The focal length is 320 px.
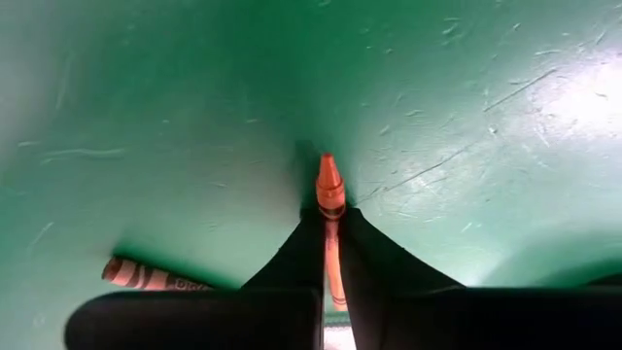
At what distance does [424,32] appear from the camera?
70 mm

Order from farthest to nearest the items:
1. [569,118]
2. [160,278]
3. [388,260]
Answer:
[160,278] → [569,118] → [388,260]

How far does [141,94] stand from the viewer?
0.070 metres

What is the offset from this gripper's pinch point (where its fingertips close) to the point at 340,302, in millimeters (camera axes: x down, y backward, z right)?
(43, -40, 5)

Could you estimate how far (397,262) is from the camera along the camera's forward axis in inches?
2.72

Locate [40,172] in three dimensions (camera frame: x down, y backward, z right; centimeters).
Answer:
(0.0, -8.0, -6.8)

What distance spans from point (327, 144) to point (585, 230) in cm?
13.4

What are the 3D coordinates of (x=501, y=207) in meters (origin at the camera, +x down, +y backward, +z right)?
(0.013, -0.118, 0.073)

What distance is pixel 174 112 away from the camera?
7.4 centimetres

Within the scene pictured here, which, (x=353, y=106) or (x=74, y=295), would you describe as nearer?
(x=353, y=106)

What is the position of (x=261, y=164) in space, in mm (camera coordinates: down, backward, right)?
(-2, -88, -13)

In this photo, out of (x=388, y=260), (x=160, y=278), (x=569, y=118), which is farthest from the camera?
(x=160, y=278)

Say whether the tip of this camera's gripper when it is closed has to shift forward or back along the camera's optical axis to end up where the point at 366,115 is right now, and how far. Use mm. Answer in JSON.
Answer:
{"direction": "back", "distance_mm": 27}

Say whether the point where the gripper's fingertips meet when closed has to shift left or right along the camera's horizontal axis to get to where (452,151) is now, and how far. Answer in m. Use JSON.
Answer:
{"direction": "right", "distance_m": 0.033}

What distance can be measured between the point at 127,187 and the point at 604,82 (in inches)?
5.28

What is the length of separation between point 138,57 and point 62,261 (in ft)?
0.265

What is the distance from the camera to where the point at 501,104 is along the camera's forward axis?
8.6cm

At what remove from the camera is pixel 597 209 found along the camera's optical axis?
5.07 inches

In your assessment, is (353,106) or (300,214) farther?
(300,214)

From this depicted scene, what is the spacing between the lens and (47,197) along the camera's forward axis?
85mm

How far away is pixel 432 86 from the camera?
7.9 centimetres

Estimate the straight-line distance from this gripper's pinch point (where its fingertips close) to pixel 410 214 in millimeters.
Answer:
27

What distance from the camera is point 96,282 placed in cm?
11.4

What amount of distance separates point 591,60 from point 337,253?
85 mm

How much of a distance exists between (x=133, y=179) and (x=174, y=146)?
17 mm

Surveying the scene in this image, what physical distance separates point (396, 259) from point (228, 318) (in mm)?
47
